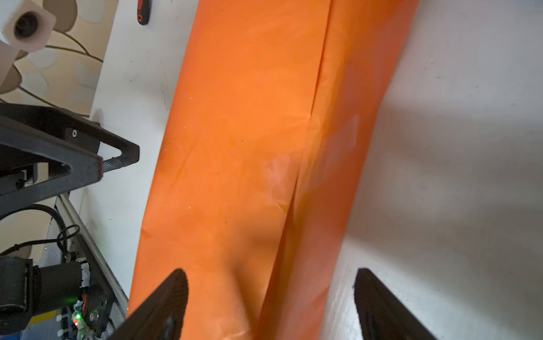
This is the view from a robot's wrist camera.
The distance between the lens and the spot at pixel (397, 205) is 14.5 cm.
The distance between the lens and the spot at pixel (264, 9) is 11.4 cm.
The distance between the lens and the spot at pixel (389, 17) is 10.9 cm.
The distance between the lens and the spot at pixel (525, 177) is 11.3 cm.
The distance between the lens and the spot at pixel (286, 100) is 10.4 cm.
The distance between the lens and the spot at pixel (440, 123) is 13.5 cm.
